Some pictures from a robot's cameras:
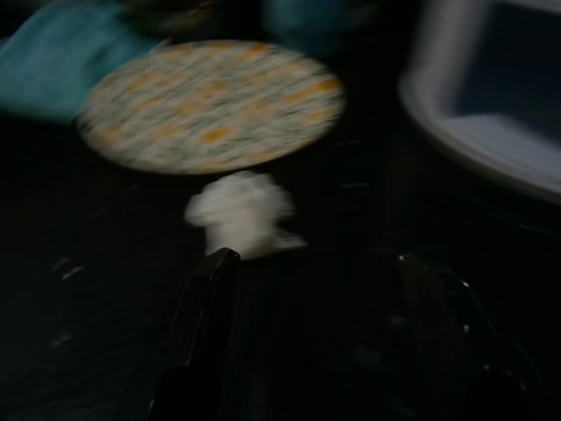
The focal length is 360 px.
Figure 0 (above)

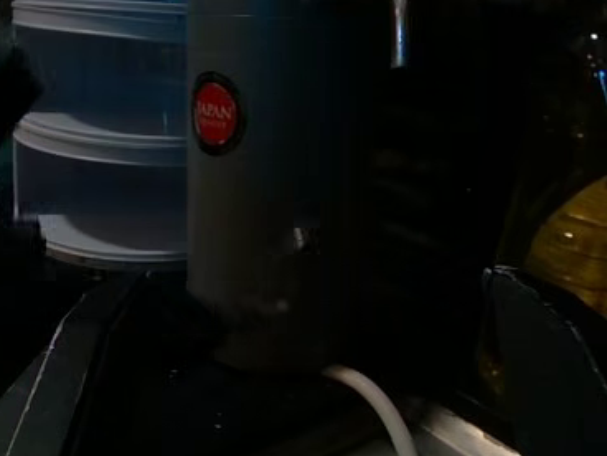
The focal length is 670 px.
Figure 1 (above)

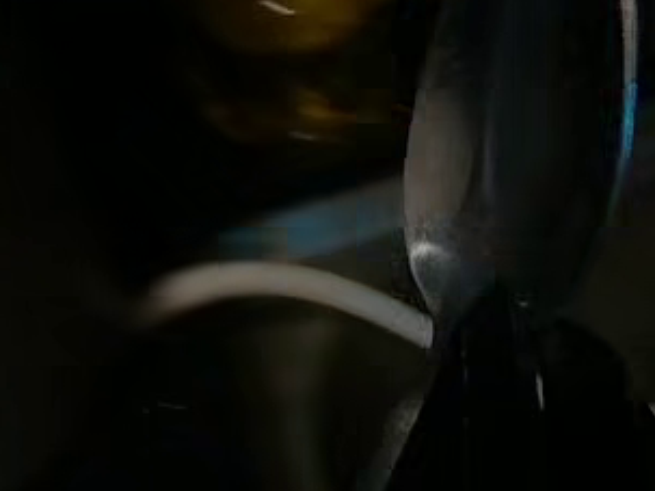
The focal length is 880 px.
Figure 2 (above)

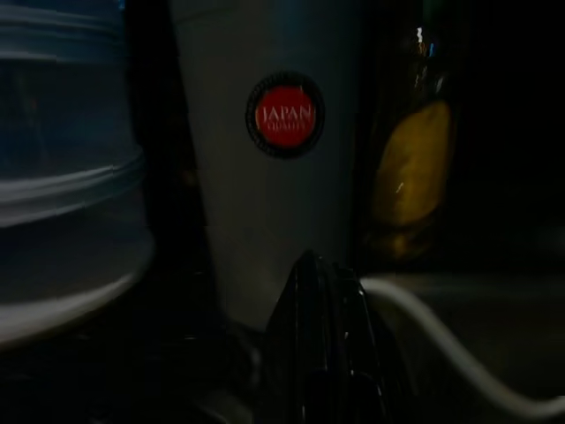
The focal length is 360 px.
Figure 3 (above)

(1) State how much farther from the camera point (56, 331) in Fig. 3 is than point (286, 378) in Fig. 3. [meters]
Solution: roughly 0.203 m
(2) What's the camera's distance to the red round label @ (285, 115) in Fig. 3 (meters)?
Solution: roughly 0.211 m
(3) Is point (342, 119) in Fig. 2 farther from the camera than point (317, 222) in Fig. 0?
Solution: yes
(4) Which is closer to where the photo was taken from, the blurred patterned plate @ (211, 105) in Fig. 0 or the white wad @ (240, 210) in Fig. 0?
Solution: the white wad
